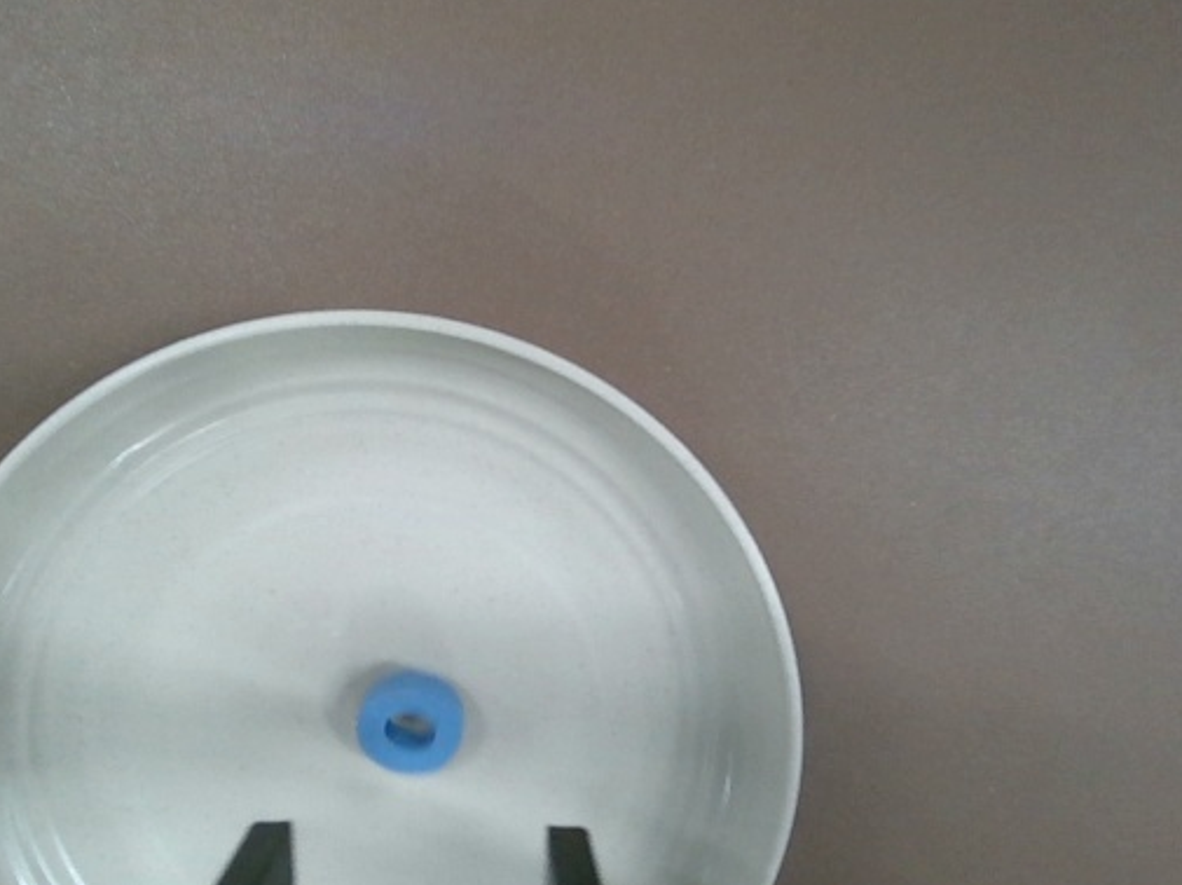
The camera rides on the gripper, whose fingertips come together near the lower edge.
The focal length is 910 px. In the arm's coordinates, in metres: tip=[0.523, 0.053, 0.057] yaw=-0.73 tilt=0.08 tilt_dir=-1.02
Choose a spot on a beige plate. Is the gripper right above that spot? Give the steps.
Beige plate: pixel (80, 593)
Where the gripper would land: (418, 770)
Offset right in the image ≈ -0.075 m
Offset up in the image ≈ 0.045 m
Image right, in the arm's axes = (cos(yaw), sin(yaw)) = (cos(-0.73), sin(-0.73)) = (0.745, -0.667)
Image up, in the arm's axes = (-sin(yaw), cos(yaw)) = (0.667, 0.745)
Move = offset right × image right + offset up × image up = -0.075 × (0.745, -0.667) + 0.045 × (0.667, 0.745) = (-0.026, 0.084) m
New position = tip + move = (0.523, 0.053) + (-0.026, 0.084) = (0.497, 0.137) m
Length of the move = √((-0.026)² + 0.084²) = 0.088 m
Lined up (within 0.02 m)? 0.088 ≥ 0.02, so no
